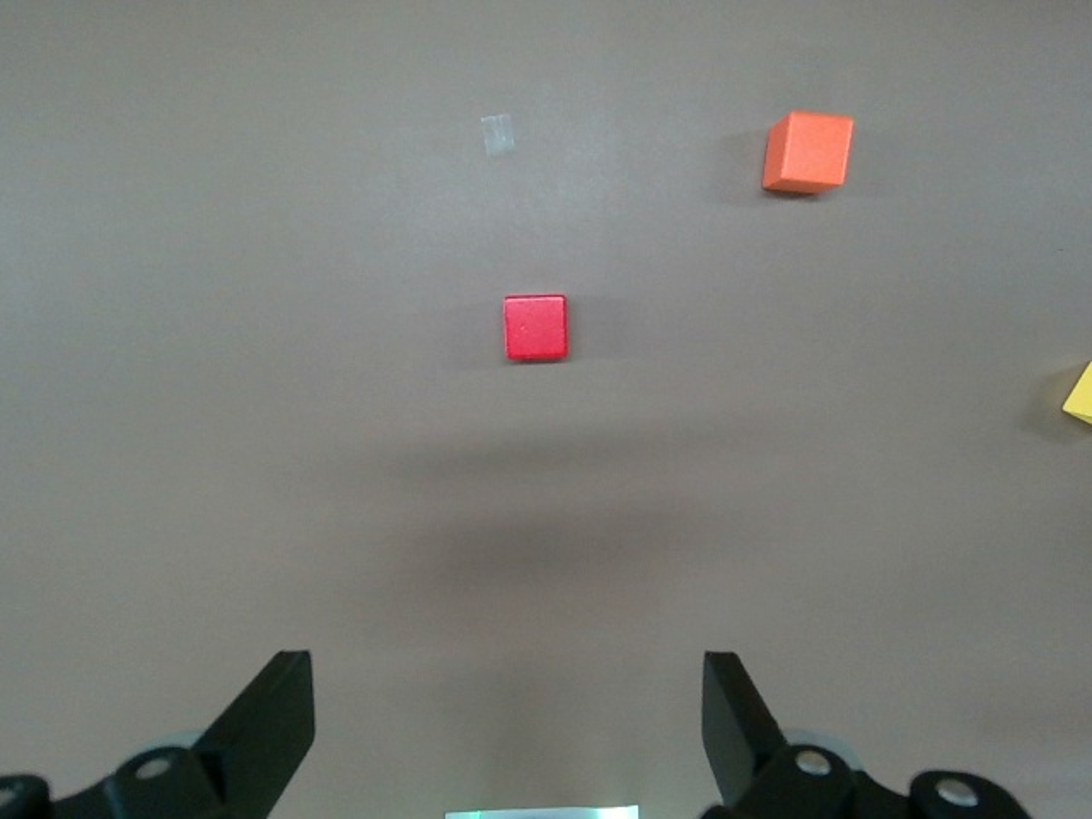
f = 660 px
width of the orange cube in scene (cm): 5.9
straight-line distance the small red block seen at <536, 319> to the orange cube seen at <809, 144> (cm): 24.7
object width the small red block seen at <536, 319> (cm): 4.9
